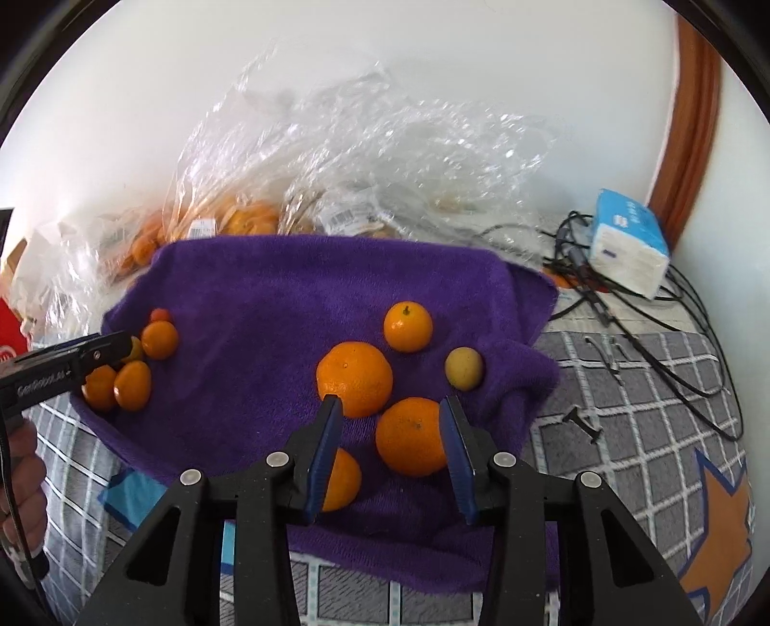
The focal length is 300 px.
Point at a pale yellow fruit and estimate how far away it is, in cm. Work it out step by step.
Location: (463, 368)
Opposite edges: (464, 347), (464, 391)
Apparent span = 391 - 347 = 44 px
Actual span ≈ 2.6 cm
Depth = focal length × actual span / apparent span = 300 × 2.6 / 44 = 17.7 cm
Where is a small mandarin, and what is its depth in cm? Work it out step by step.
Location: (408, 326)
Opposite edges: (408, 301), (408, 353)
Apparent span = 353 - 301 = 52 px
Actual span ≈ 3.2 cm
Depth = focal length × actual span / apparent span = 300 × 3.2 / 52 = 18.5 cm
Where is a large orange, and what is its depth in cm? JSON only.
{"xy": [413, 436], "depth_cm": 13.1}
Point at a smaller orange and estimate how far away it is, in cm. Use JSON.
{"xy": [343, 479], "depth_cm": 12.2}
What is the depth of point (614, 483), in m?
0.12
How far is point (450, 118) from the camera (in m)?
0.21
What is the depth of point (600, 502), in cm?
5.2
